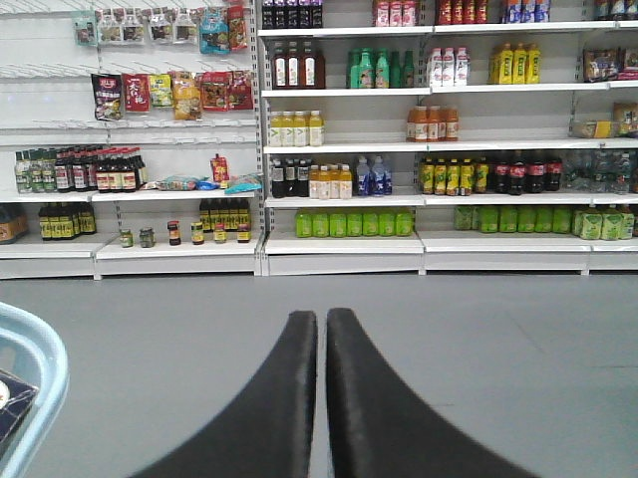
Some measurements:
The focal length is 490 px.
camera to the shelves at (339, 240) distance pls
No need to be exact. Spell it out.
=> Two hundred eighty-two centimetres
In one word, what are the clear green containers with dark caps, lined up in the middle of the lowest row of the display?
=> Bottles
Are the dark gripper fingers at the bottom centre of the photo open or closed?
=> Nearly or fully closed
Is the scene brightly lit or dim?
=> Brightly lit
Camera-to-point (121, 430) range? No need to be exact. Spell it out.
=> One hundred fifty-five centimetres
